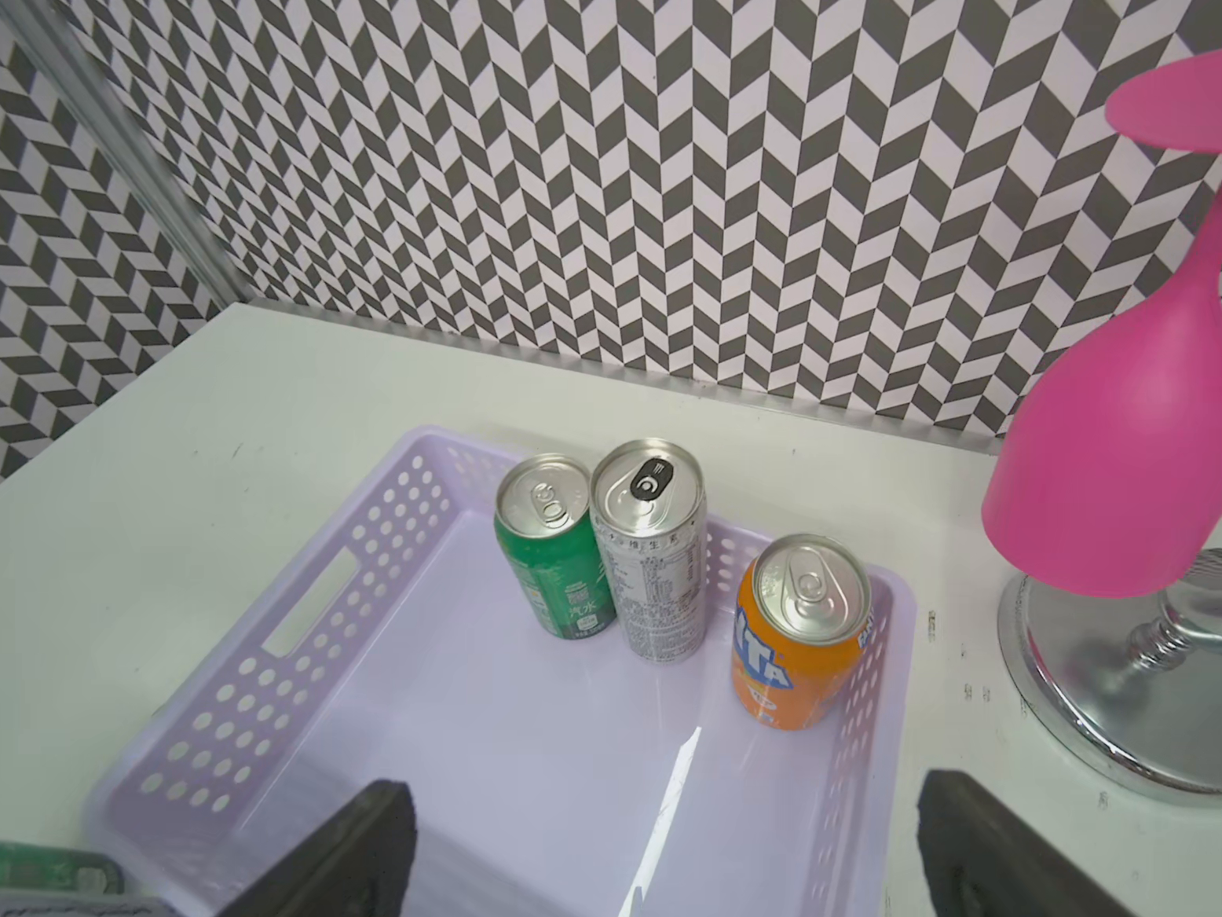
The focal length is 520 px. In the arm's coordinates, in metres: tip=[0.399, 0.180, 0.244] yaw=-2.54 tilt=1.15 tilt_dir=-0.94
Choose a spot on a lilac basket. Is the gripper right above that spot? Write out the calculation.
Lilac basket: at (616, 813)
Going straight down, the gripper lands at: (669, 900)
Offset right in the image ≈ -0.028 m
Offset up in the image ≈ 0.037 m
Image right, in the arm's axes = (cos(yaw), sin(yaw)) = (cos(-2.54), sin(-2.54)) = (-0.824, -0.566)
Image up, in the arm's axes = (-sin(yaw), cos(yaw)) = (0.566, -0.824)
Move = offset right × image right + offset up × image up = -0.028 × (-0.824, -0.566) + 0.037 × (0.566, -0.824) = (0.044, -0.015) m
Target = tip + move = (0.399, 0.180) + (0.044, -0.015) = (0.443, 0.165) m
Length of the move = √(0.044² + (-0.015)²) = 0.046 m
Lined up (within 0.02 m)? 0.046 ≥ 0.02, so no
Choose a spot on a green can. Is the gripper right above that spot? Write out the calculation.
Green can: at (543, 525)
Going straight down, the gripper lands at: (669, 900)
Offset right in the image ≈ -0.058 m
Offset up in the image ≈ 0.142 m
Image right, in the arm's axes = (cos(yaw), sin(yaw)) = (cos(-2.54), sin(-2.54)) = (-0.824, -0.566)
Image up, in the arm's axes = (-sin(yaw), cos(yaw)) = (0.566, -0.824)
Move = offset right × image right + offset up × image up = -0.058 × (-0.824, -0.566) + 0.142 × (0.566, -0.824) = (0.128, -0.084) m
Target = tip + move = (0.399, 0.180) + (0.128, -0.084) = (0.527, 0.096) m
Length of the move = √(0.128² + (-0.084)²) = 0.153 m
Lined up (within 0.02 m)? 0.153 ≥ 0.02, so no
